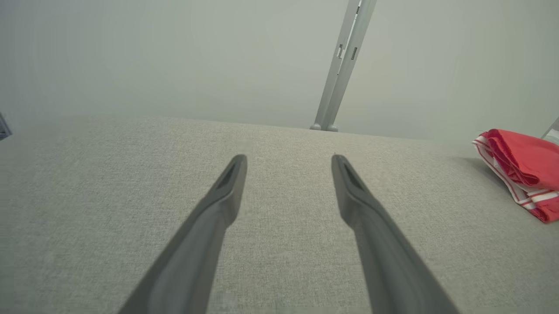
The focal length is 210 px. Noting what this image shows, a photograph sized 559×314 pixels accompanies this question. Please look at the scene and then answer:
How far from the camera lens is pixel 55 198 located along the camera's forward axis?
20.2cm

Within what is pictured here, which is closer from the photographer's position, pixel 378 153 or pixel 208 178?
pixel 208 178

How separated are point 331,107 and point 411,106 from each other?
29.2 cm

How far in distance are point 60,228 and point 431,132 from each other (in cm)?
102.0

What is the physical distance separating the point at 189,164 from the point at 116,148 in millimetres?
105

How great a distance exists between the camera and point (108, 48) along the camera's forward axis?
0.54m

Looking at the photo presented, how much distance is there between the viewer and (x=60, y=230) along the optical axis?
17.7 cm

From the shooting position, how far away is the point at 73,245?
0.17 meters

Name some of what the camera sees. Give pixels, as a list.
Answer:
- garment (519, 169)

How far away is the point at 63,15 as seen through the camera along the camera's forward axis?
1.578 feet

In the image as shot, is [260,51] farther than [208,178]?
Yes

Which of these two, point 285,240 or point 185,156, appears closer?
point 285,240

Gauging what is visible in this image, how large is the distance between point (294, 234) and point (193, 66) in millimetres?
560

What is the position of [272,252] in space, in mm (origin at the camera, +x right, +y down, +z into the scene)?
(-6, 94, 193)

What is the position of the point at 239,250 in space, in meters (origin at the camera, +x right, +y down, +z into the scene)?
(-0.036, 0.091, 0.190)

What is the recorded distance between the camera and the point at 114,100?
2.017 ft

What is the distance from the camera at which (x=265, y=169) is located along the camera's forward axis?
11.26 inches

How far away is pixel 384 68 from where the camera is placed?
0.66 metres
